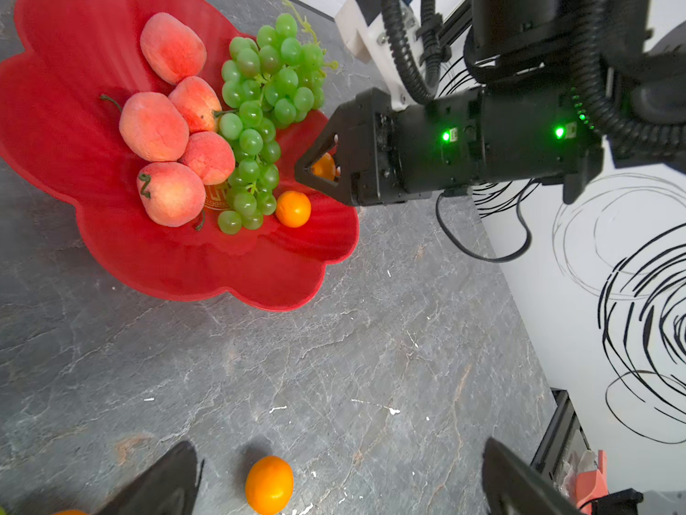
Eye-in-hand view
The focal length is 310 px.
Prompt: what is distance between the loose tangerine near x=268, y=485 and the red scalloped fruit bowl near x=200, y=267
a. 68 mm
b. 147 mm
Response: b

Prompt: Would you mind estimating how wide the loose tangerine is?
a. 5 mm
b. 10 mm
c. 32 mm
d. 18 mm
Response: c

